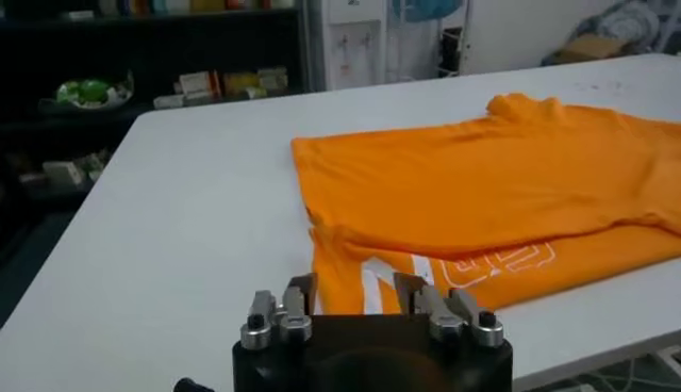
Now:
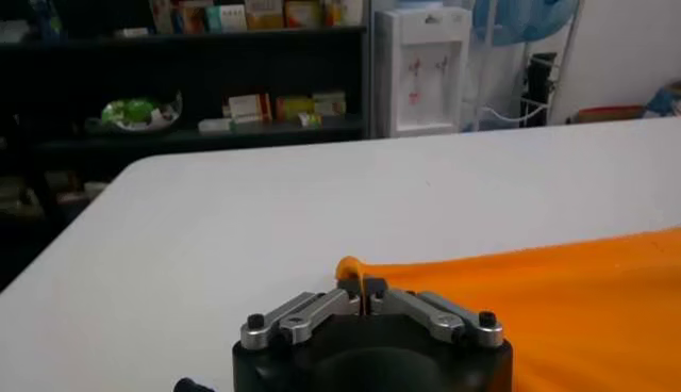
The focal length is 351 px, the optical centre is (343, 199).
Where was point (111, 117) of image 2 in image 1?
[66, 97]
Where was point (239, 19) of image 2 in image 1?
[183, 2]
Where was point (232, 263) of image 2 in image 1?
[222, 154]
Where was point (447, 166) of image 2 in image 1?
[342, 106]
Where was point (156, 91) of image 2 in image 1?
[106, 71]
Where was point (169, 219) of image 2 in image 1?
[179, 141]
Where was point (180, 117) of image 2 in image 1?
[133, 95]
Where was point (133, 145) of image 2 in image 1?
[90, 123]
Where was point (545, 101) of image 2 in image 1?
[456, 70]
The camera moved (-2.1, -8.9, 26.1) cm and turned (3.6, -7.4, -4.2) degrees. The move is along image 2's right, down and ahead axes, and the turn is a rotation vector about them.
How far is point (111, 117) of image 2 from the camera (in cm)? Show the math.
Match in image 1: (66, 97)
Lens distortion: small
With the camera's turn undone = (66, 97) rotated by (-3.6, 7.4, 4.2) degrees = (143, 112)
Parallax in x = 143 - 111 = 32 px
Pixels from centre = 143 - 343 = -200 px
Depth = (focal length * move right - pixels from centre * move ahead) / parallax = (351 * (-2.1) - (-200) * 26.1) / 32 = (-737.1 - (-5220)) / 32 = 4482.9 / 32 = 140.1 cm
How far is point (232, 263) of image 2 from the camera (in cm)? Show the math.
Match in image 1: (222, 154)
Lens distortion: small
With the camera's turn undone = (222, 154) rotated by (-3.6, 7.4, 4.2) degrees = (274, 171)
Parallax in y = 171 - 263 = -92 px
Pixels from centre = 171 - 199 = -28 px
Depth = (focal length * move down - pixels from centre * move ahead) / parallax = (351 * (-8.9) - (-28) * 26.1) / (-92) = (-3123.9 - (-730.8)) / (-92) = -2393.1 / (-92) = 26.0 cm
